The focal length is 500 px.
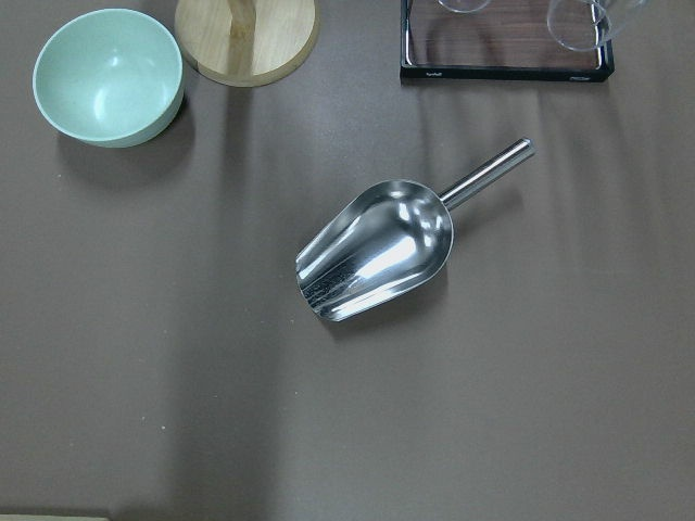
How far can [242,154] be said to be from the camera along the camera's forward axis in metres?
0.493

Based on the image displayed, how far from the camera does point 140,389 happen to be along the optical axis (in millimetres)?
442

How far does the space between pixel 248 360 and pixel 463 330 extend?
0.195 metres

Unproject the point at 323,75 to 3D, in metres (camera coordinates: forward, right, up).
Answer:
(0.513, -0.026, 0.188)

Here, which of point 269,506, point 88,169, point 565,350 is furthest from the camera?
point 88,169

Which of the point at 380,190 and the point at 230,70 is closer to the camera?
the point at 380,190

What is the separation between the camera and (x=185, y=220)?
0.478 m

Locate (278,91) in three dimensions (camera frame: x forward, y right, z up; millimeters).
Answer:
(509, -71, 170)

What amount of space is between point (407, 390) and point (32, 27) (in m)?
0.533

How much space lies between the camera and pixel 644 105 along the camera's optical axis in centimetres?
50.6

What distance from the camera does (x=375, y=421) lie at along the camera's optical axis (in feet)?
1.432

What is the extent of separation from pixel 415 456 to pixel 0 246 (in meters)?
0.427

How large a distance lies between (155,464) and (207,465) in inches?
1.76

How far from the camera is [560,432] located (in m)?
0.435

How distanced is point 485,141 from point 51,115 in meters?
0.404

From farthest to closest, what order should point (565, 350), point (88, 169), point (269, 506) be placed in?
point (88, 169)
point (565, 350)
point (269, 506)

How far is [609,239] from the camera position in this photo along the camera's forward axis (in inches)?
18.65

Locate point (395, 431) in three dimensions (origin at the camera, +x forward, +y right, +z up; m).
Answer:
(0.435, 0.041, -0.149)

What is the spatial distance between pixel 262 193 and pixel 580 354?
328mm

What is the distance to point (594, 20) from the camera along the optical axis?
512 mm

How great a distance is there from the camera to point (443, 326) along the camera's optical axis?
17.92 inches

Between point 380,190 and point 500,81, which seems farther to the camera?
point 500,81

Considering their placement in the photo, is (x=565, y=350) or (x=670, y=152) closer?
(x=565, y=350)
